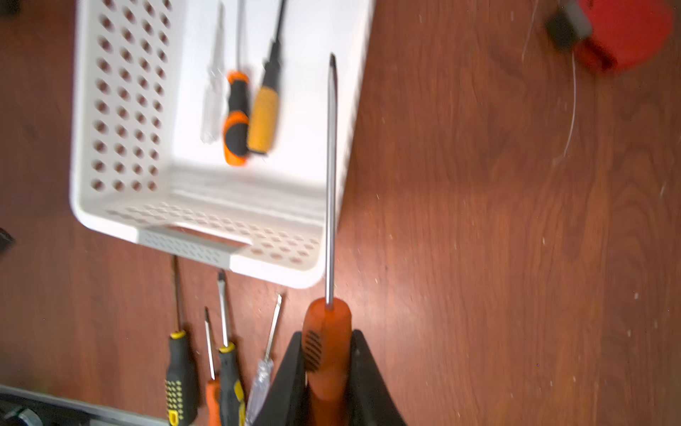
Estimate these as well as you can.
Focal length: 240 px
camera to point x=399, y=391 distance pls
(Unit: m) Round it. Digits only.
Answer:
0.23
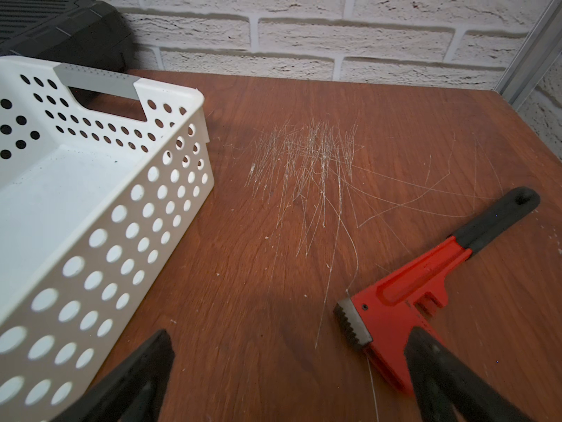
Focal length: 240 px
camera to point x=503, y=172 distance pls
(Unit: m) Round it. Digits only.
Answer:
0.24
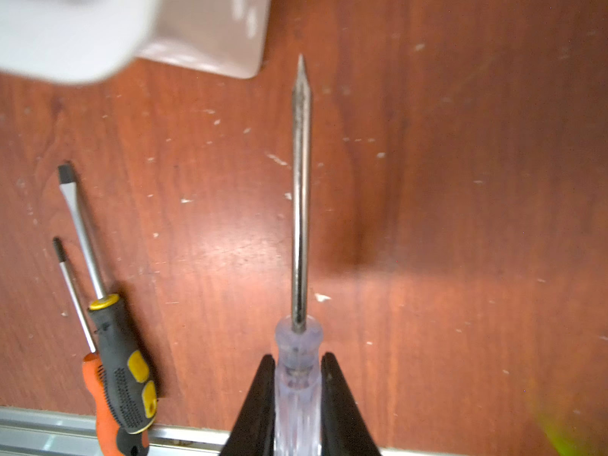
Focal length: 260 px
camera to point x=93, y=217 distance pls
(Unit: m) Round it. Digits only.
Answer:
0.14
